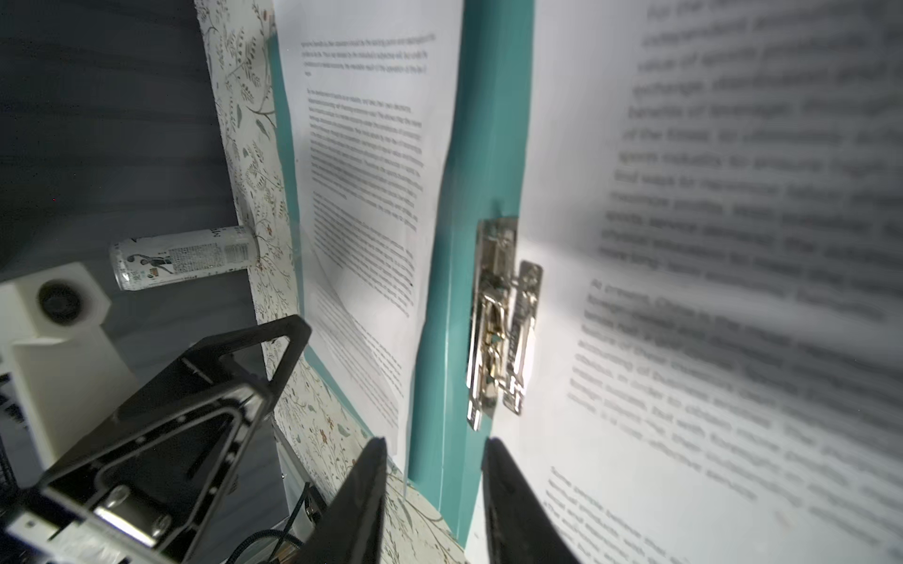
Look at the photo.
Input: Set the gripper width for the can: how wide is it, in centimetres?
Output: ~5.4 cm
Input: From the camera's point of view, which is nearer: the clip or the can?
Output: the clip
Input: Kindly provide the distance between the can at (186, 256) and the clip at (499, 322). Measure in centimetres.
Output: ~41.3 cm
